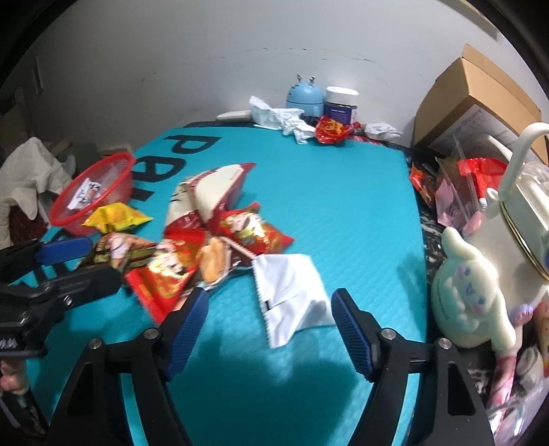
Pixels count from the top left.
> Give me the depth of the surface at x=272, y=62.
About 0.373 meters from the camera.
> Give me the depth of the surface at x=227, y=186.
About 0.202 meters from the camera.
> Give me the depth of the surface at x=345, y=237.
About 0.206 meters from the camera.
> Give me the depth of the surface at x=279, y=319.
About 0.134 meters from the camera.
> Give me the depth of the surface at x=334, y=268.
About 0.183 meters from the camera.
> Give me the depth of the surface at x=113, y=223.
About 0.186 meters from the camera.
